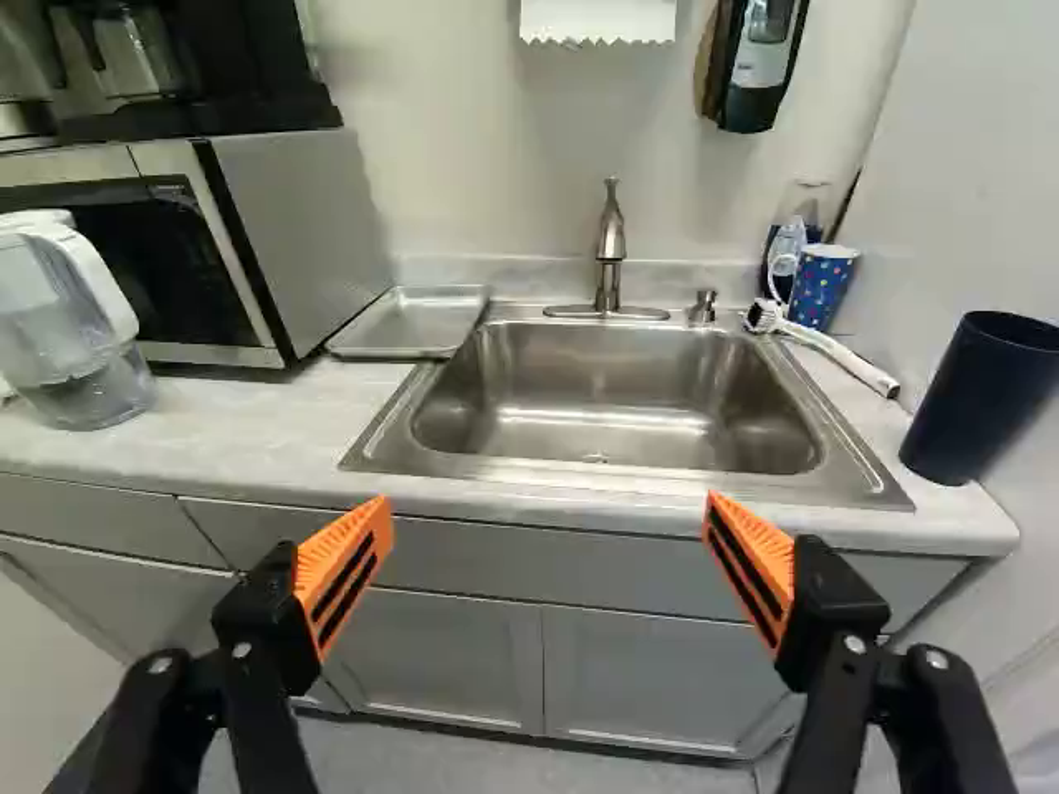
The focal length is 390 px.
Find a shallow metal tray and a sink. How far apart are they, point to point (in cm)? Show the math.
Shallow metal tray: pixel (409, 323), depth ≈ 77.4 cm
Sink: pixel (616, 399), depth ≈ 84.9 cm
Gap in the image plane ≈ 44.4 cm
Depth gap = 84.9 - 77.4 = 7.5 cm
Straight-line distance = √(gap in the image plane² + depth gap²) = √(44.4² + 7.5²) = 45.0 cm
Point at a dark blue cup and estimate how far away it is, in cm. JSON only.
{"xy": [985, 399], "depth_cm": 35.9}
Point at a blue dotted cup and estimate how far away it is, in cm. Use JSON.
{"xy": [823, 286], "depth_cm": 67.0}
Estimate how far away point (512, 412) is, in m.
0.867
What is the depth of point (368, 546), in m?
0.160
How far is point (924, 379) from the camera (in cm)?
51.0
